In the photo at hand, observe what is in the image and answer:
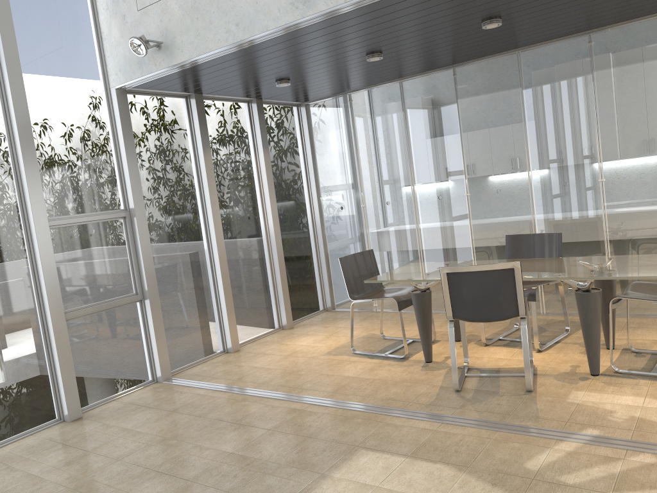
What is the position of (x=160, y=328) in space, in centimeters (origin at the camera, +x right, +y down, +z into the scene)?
(-155, 76, 527)

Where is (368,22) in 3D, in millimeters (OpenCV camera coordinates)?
(284, -1588, 4029)

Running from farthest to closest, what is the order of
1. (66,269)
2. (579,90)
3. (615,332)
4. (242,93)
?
1. (242,93)
2. (579,90)
3. (615,332)
4. (66,269)

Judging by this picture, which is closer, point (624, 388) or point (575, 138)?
point (624, 388)

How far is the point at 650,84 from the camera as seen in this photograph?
5.05 metres

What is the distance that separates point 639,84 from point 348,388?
3.73 metres

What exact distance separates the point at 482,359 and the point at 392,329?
1470 mm

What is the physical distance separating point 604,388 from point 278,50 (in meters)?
3.43

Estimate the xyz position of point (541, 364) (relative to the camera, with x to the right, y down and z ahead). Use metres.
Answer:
(1.67, 0.92, 4.45)

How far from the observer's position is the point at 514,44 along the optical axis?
17.6ft

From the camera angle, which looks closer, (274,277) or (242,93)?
(242,93)

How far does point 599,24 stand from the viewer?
16.4 ft

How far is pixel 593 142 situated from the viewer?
535cm

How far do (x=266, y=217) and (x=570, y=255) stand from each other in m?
3.30

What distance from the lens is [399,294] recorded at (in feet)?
17.4

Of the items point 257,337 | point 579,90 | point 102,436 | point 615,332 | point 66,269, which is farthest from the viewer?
point 257,337

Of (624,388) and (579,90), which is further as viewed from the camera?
(579,90)

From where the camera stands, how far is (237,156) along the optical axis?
6348 mm

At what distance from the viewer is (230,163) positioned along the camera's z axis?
20.5 feet

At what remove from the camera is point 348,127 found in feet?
22.6

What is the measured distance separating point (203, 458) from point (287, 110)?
15.3 ft

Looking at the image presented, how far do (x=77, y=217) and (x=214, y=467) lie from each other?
8.19 feet

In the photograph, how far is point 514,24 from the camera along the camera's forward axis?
15.2 ft
